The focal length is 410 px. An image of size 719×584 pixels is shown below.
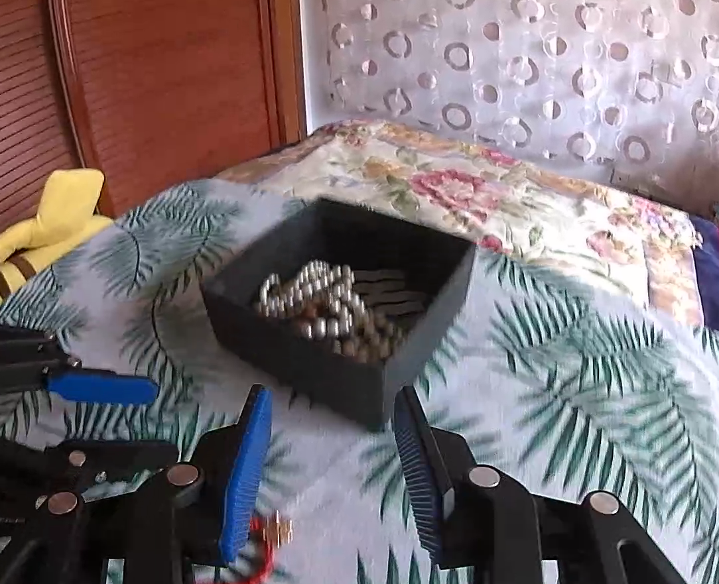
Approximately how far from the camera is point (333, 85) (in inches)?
85.11

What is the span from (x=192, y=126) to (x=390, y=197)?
1.996 ft

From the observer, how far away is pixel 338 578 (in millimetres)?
156

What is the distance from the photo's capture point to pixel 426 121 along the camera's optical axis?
2056 millimetres

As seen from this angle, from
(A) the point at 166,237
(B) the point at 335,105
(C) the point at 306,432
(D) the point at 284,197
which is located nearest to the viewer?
(C) the point at 306,432

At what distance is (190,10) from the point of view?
85.9 cm

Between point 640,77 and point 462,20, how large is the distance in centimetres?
90.4

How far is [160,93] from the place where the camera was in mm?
902

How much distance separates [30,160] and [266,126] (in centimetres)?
84.1

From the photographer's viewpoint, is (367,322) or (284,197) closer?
(367,322)

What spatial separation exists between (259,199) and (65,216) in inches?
15.69

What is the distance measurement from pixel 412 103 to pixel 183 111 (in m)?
1.392

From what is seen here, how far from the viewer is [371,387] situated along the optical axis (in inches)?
7.56

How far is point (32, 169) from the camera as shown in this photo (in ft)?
2.202

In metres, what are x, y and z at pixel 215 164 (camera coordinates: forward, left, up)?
(1.178, 0.444, 0.403)

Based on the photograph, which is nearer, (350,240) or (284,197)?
(350,240)

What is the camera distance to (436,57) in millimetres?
1816

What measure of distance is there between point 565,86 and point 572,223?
1.076 meters

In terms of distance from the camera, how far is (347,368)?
0.637ft

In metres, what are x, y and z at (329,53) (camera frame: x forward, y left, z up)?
(2.049, 0.149, 1.366)

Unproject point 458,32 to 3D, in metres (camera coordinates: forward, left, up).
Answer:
(1.682, -0.509, 1.275)

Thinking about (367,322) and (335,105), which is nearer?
(367,322)

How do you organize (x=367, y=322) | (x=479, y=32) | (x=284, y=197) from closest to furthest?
(x=367, y=322) → (x=284, y=197) → (x=479, y=32)
